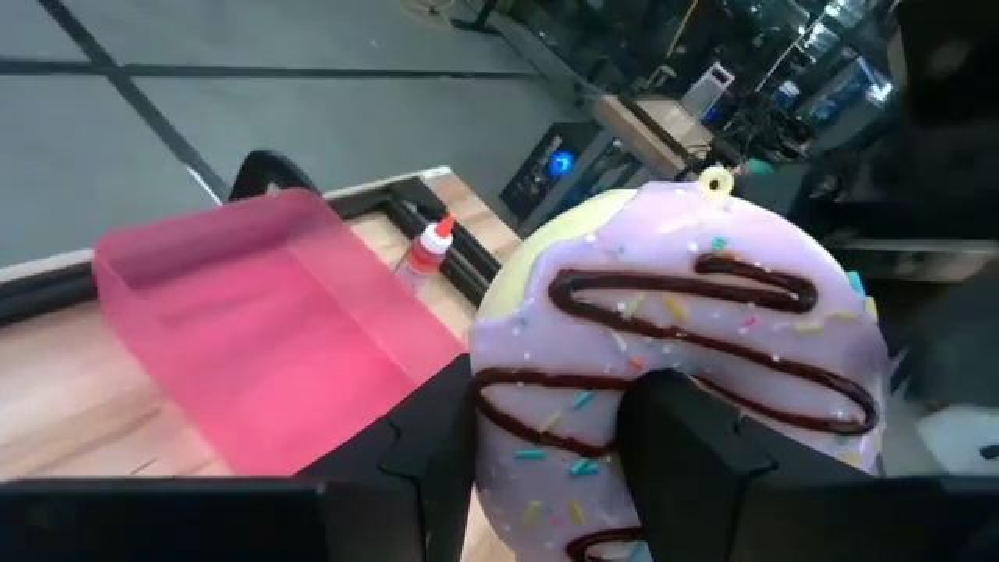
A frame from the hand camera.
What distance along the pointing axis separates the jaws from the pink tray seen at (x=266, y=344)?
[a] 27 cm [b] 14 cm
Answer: [a]
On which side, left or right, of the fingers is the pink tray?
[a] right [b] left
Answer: [b]
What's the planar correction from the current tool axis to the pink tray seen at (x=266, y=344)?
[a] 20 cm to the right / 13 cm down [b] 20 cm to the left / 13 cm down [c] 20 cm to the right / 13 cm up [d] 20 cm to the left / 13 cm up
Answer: [b]
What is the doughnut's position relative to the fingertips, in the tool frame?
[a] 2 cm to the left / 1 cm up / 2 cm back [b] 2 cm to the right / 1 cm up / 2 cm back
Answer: [b]
